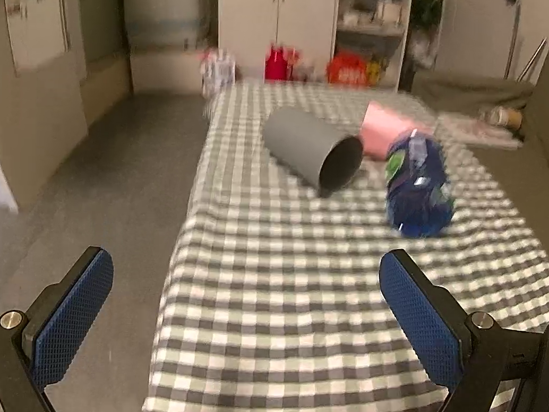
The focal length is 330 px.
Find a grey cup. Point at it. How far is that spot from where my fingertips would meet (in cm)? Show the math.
Where the fingertips would meet: at (244, 243), depth ≈ 13.1 cm
Grey cup: at (311, 149), depth ≈ 32.2 cm
Forward = object depth − fingertip depth = 32.2 − 13.1 = 19.1 cm
Right of the fingertips ≈ 6.7 cm
Down from the fingertips ≈ -4.3 cm
Straight-line distance = √(forward² + right² + down²) = √(19.1² + 6.7² + (-4.3)²) = 20.7 cm
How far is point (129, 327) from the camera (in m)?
0.693
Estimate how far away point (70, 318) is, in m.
0.074
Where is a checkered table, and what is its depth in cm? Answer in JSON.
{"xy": [284, 299], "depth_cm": 23.0}
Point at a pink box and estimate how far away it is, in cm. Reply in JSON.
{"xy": [385, 135], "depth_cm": 36.1}
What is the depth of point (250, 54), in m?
1.942
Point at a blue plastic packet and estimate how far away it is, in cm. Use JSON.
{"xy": [418, 189], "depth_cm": 25.7}
